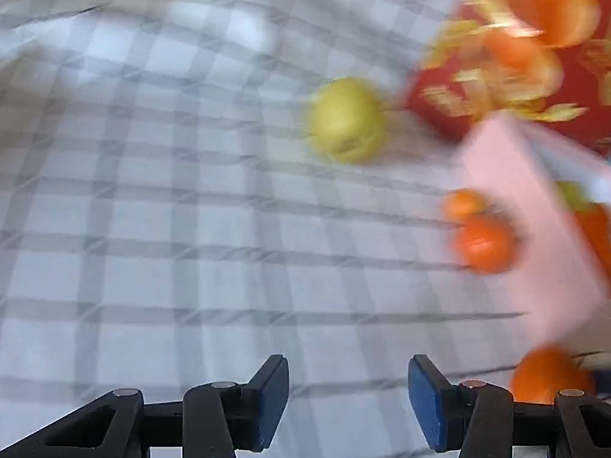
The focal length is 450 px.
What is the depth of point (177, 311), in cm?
19.4
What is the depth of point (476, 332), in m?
0.27
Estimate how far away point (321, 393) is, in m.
0.20
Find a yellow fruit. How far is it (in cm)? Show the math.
Position in the image: (346, 119)
Edge pixels: (308, 120), (387, 120)
Apparent size = 387 − 308 = 79 px
Actual size ≈ 5.4 cm
Depth = focal length × actual size / apparent size = 450 × 5.4 / 79 = 30.8 cm
